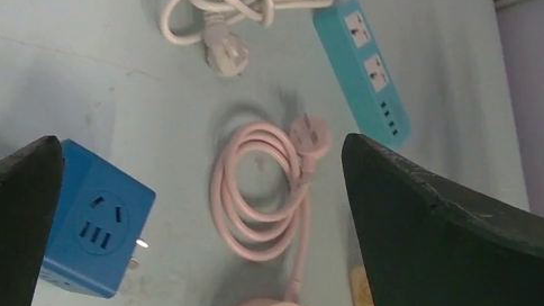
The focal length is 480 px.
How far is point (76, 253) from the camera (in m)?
0.228
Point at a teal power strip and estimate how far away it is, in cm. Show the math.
Pixel: (348, 39)
Edge pixels: (341, 86), (385, 67)
Size in the image = sqrt((385 - 341)**2 + (86 - 67)**2) = 48 px
True size ~ 5.2 cm
Depth = focal length * true size / size in the image = 480 * 5.2 / 48 = 52.0 cm
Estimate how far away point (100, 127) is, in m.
0.318
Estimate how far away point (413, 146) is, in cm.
57.6
